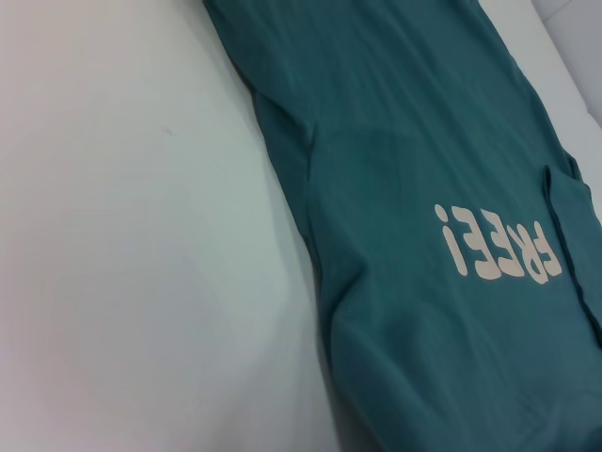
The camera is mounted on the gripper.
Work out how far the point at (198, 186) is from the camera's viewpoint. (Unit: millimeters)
It's about 240 millimeters away.
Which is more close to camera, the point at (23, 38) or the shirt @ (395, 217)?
I'd say the point at (23, 38).
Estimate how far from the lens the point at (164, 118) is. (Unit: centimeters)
Depth: 24.6 centimeters.
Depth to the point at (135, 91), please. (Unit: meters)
Looks like 0.242 meters.
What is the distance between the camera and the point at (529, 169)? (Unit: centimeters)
I'd say 52.3 centimeters.
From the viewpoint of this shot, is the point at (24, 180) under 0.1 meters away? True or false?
False
